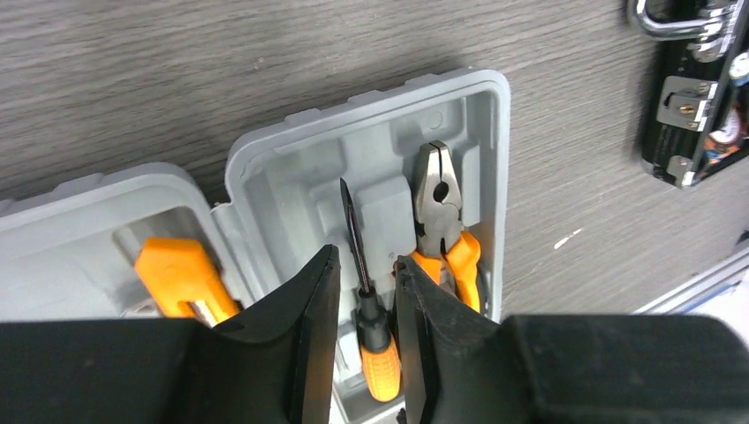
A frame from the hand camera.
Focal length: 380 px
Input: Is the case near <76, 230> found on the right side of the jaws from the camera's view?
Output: no
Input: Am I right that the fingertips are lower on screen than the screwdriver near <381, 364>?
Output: no
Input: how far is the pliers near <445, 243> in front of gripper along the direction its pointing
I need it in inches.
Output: 1.1 in
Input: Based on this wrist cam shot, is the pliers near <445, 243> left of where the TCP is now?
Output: no
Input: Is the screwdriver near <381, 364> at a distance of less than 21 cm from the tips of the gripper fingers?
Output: yes
